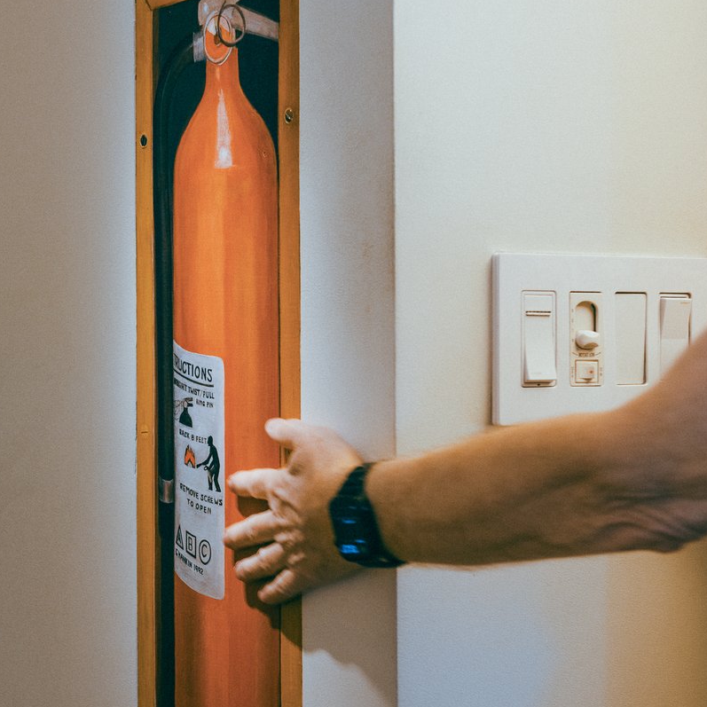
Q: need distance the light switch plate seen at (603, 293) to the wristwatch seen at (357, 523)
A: approx. 23.5 cm
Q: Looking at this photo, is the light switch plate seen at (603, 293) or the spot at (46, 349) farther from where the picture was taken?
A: the spot at (46, 349)
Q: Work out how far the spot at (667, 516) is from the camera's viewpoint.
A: approx. 82.4 cm
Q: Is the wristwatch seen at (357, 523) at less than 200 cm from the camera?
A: yes
